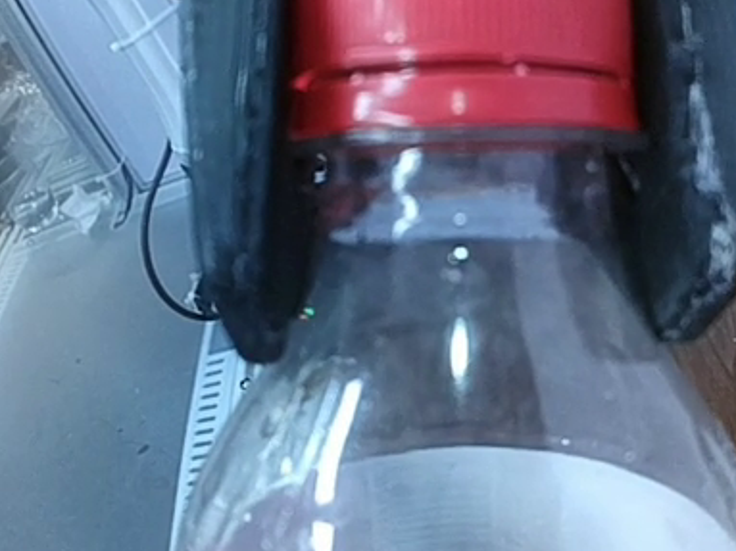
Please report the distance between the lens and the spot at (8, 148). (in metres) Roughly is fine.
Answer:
0.96 metres.
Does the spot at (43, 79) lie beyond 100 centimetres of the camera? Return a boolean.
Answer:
False
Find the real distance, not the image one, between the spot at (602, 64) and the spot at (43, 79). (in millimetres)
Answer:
754 millimetres.
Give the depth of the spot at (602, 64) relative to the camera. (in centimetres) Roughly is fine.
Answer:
4 centimetres.
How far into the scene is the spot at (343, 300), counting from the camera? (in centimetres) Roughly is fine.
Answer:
5 centimetres.
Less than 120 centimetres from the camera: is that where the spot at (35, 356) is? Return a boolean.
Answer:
True
